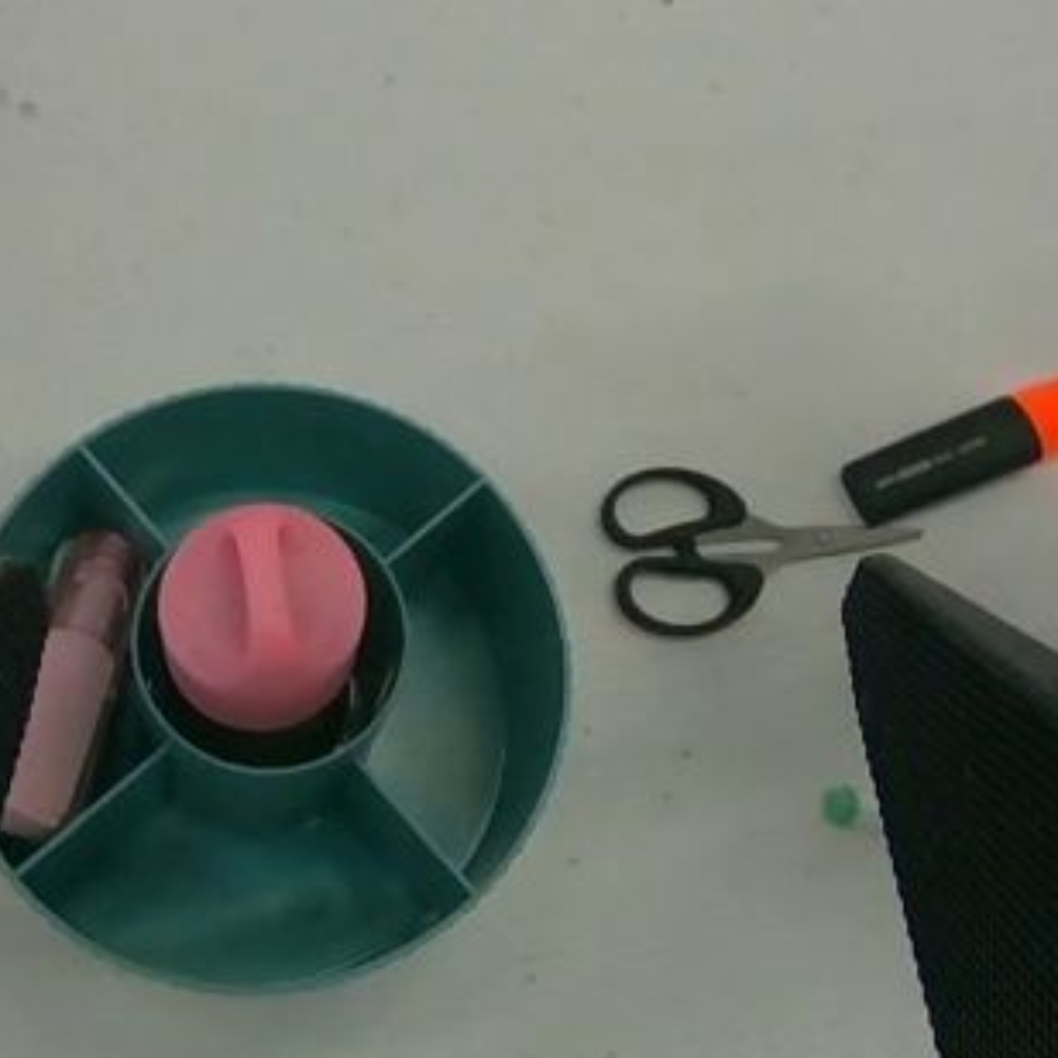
To approach the pink round cap @ (269,609) from the side away from the pink tube @ (70,688), do I come in from the left or right, in the camera view? Answer: right
If this photo were flipped left-to-right, would the pink round cap @ (269,609) be to the left or right of the pink tube @ (70,688)? Answer: left
If I flick the round teal plastic organizer @ (249,877) sideways toward whichever left-or-right border of the image is closest, does it go left or right? Answer: left
